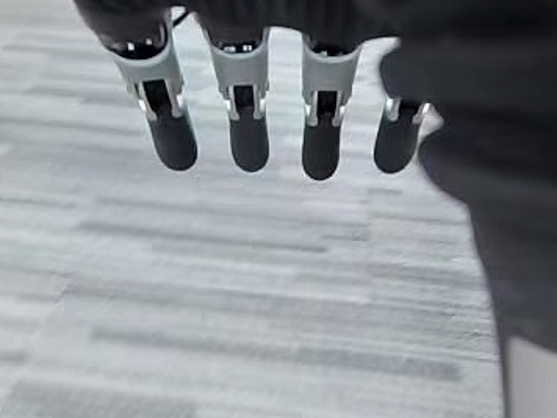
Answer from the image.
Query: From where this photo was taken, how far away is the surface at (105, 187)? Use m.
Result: 0.809 meters.
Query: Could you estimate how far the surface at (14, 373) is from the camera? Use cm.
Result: About 55.9 centimeters from the camera.
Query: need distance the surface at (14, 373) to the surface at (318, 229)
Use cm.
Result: I'd say 45.7 centimeters.
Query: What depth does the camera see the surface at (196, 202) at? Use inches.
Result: It's about 31.2 inches away.
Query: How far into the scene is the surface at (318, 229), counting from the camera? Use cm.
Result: Around 76.0 centimeters.
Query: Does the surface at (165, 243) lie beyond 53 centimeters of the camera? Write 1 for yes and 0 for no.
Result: 1
